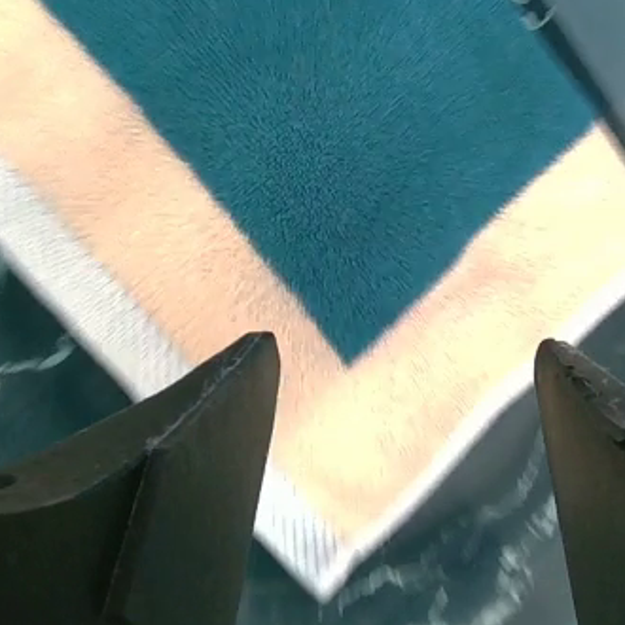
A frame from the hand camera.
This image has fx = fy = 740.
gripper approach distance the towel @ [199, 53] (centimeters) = 10
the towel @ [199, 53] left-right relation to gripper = left
